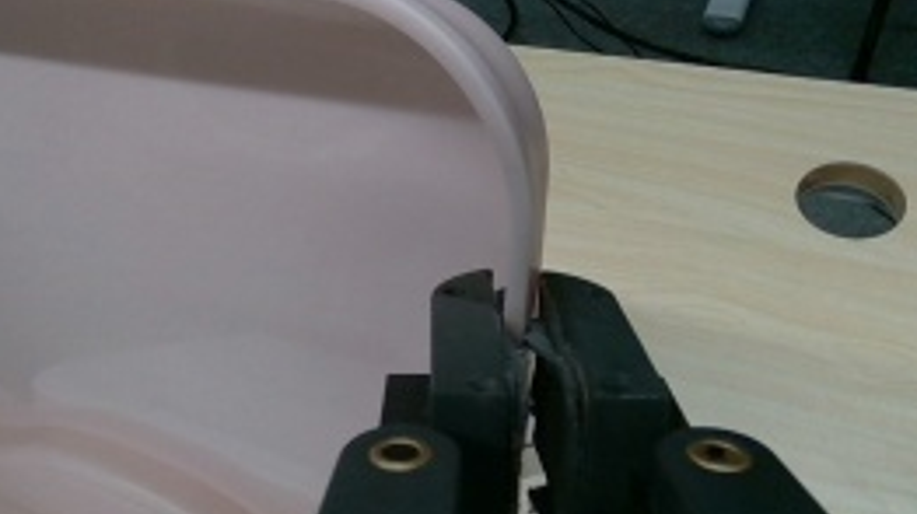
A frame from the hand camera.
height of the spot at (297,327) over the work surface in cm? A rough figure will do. 18 cm.
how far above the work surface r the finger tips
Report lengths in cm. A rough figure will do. 22 cm.
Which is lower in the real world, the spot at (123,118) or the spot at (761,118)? The spot at (761,118).
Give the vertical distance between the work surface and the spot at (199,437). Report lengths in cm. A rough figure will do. 15 cm.
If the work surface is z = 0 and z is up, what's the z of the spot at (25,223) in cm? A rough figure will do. 19 cm.
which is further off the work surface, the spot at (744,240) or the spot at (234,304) The spot at (234,304).
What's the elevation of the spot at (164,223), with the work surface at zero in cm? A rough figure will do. 20 cm.
